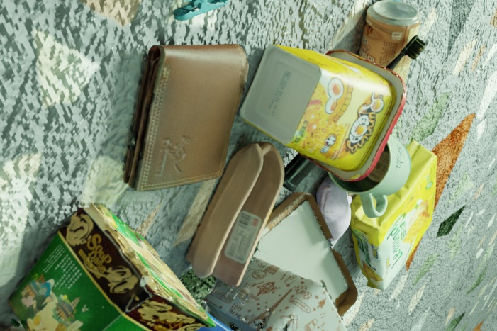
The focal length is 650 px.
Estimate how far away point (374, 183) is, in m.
0.771
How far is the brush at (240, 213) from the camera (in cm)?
64.2
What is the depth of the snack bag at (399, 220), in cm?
100.9
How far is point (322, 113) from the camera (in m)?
0.568
